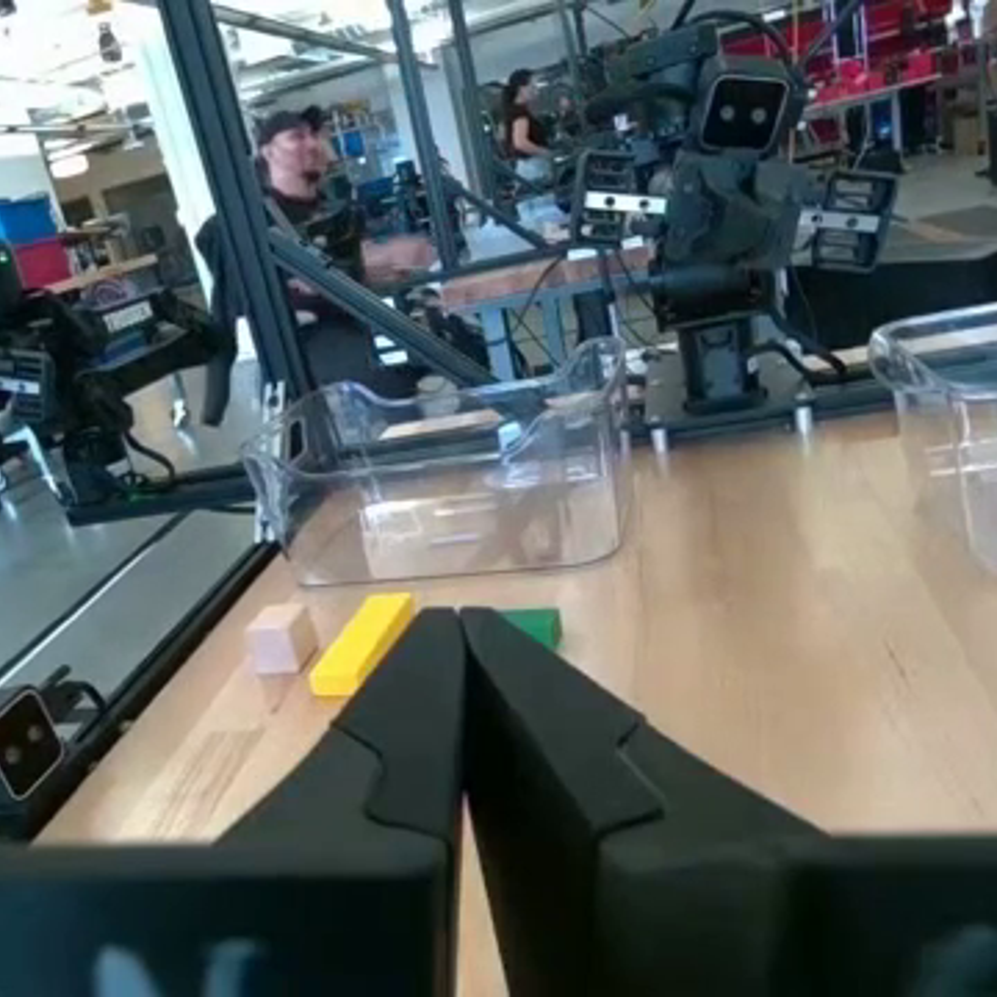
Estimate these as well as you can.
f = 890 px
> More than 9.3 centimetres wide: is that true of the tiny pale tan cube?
No.
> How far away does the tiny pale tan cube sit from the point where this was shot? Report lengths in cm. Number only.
50.1
